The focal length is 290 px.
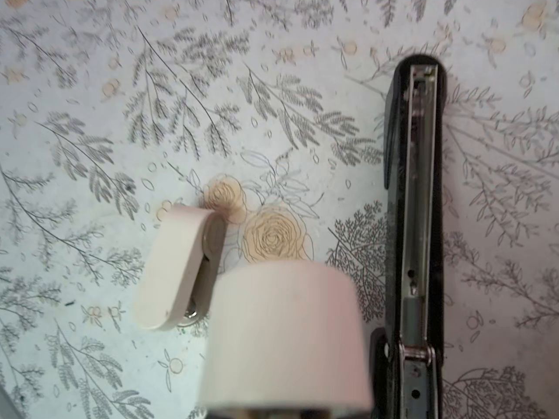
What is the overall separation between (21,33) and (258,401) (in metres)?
0.32

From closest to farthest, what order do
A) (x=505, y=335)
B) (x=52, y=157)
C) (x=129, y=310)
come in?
1. (x=505, y=335)
2. (x=129, y=310)
3. (x=52, y=157)

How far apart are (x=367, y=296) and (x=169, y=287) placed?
0.348ft

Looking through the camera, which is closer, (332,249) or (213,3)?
(332,249)

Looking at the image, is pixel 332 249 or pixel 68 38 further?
pixel 68 38

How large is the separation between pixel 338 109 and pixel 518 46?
11.2 centimetres

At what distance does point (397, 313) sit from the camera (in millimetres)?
137

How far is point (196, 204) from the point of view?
19.2 centimetres

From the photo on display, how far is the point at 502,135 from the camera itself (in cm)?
16.8

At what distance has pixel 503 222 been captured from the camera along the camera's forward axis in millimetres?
159

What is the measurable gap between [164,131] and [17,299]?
5.73 inches

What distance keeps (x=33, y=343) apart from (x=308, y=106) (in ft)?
0.76

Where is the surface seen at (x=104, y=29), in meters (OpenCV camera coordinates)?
(-0.133, -0.129, 0.233)

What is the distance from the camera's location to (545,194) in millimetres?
158

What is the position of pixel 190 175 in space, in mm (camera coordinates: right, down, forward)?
(-58, -20, 197)

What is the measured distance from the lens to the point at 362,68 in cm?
19.1

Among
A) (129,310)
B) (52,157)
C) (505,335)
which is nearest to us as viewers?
(505,335)

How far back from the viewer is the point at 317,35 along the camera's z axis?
20.1 centimetres

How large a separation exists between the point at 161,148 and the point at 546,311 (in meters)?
0.24

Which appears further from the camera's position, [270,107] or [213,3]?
[213,3]

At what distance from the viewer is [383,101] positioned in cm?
18.4

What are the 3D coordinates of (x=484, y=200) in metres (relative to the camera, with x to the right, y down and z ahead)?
(0.116, -0.005, 0.163)

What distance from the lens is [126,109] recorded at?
216 millimetres
